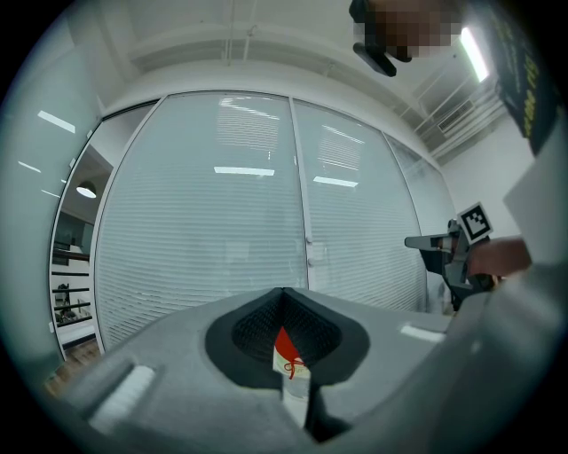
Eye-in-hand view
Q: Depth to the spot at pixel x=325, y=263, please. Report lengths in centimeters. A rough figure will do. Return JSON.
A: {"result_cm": 58}
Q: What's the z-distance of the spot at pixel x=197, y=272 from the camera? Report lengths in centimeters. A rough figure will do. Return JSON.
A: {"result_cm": 44}
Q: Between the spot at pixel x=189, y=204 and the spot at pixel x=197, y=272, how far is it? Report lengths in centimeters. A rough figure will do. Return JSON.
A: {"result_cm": 29}
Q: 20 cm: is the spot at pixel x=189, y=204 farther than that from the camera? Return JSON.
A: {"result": true}
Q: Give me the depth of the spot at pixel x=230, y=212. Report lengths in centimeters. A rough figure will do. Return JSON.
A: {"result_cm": 54}
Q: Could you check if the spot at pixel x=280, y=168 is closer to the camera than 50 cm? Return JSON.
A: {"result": false}
